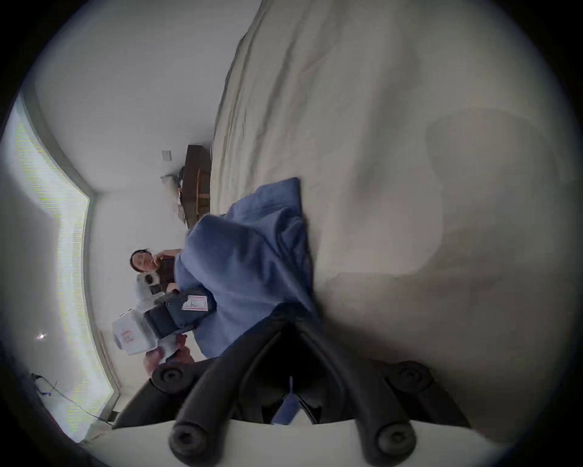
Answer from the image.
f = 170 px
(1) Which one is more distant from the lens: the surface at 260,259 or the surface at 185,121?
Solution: the surface at 185,121
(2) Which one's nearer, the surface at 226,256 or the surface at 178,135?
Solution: the surface at 226,256
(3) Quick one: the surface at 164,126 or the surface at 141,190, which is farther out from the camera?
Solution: the surface at 141,190
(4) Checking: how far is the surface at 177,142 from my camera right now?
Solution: about 50.3 inches
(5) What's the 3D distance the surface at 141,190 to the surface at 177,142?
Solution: about 45.1 inches
